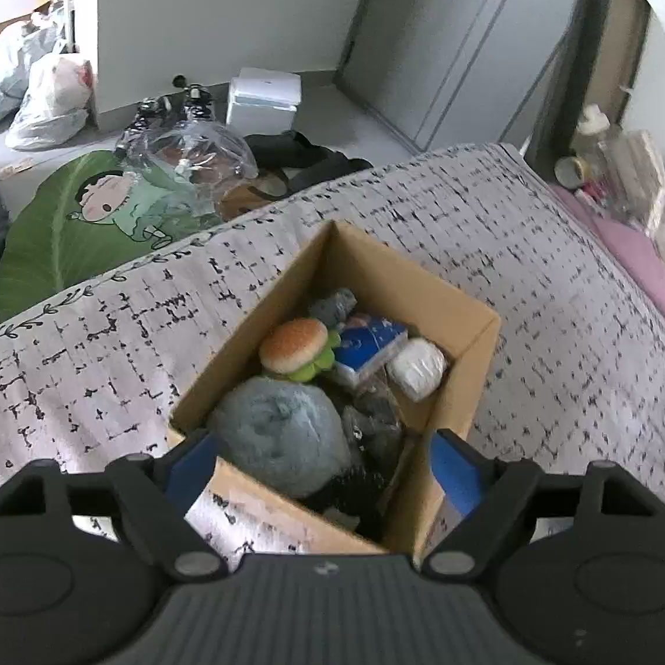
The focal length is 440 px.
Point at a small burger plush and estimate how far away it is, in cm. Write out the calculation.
Position in the image: (296, 350)
Edge pixels: (268, 336), (333, 362)
Apparent size = sqrt((333 - 268)^2 + (362 - 336)^2) = 70 px
Actual size ≈ 4.8 cm
Depth = focal length * actual size / apparent size = 440 * 4.8 / 70 = 30.2 cm
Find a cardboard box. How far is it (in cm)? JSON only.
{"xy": [390, 286], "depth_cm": 33.8}
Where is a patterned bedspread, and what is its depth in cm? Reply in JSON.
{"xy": [79, 381], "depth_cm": 29.3}
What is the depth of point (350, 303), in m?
0.34
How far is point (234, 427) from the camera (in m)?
0.25
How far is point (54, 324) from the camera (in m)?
0.30
